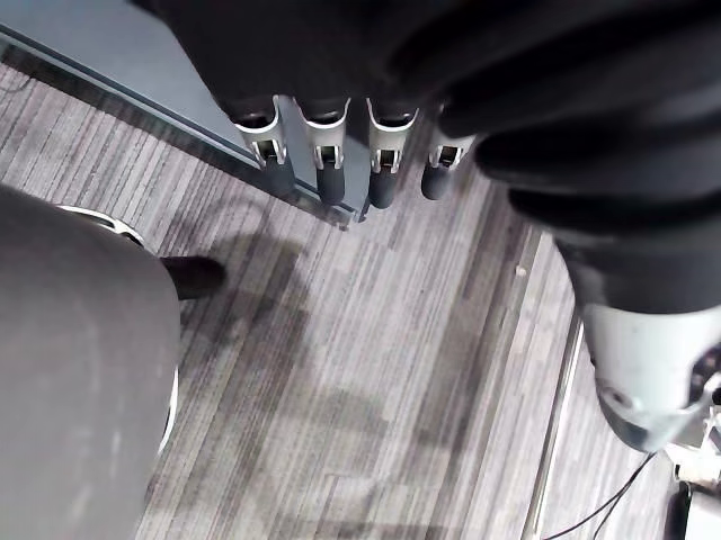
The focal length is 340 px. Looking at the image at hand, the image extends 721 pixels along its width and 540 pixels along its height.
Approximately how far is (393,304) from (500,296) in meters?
0.315

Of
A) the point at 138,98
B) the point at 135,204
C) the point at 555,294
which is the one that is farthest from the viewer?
the point at 555,294

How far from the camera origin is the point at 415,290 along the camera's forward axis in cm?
74.8

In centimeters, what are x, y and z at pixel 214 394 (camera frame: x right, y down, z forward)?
(-25.9, 19.1, 57.0)

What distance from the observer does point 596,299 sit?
0.086 m

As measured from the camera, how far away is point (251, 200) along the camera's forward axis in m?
0.592

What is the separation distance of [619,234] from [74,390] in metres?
0.183

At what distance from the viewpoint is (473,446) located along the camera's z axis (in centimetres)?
83.4

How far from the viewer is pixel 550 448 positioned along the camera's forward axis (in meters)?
0.793

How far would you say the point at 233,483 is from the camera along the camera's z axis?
58.6 centimetres

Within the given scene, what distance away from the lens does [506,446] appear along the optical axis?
885mm

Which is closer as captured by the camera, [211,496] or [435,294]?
[211,496]

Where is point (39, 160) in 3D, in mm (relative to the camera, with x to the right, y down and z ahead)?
(-455, -165, 466)

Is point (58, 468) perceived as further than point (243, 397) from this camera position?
No

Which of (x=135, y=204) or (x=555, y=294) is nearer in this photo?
(x=135, y=204)

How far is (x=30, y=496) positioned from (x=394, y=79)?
172 mm

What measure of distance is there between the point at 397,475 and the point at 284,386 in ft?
1.084

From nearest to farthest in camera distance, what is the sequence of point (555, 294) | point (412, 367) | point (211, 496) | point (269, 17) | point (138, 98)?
point (269, 17)
point (138, 98)
point (211, 496)
point (412, 367)
point (555, 294)

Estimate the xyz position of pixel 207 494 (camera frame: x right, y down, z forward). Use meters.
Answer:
(-0.269, 0.356, 0.567)

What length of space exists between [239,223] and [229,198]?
4.3 cm

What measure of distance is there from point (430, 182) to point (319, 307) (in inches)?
20.41

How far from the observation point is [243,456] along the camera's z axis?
1.943 ft

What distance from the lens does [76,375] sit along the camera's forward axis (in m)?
0.132
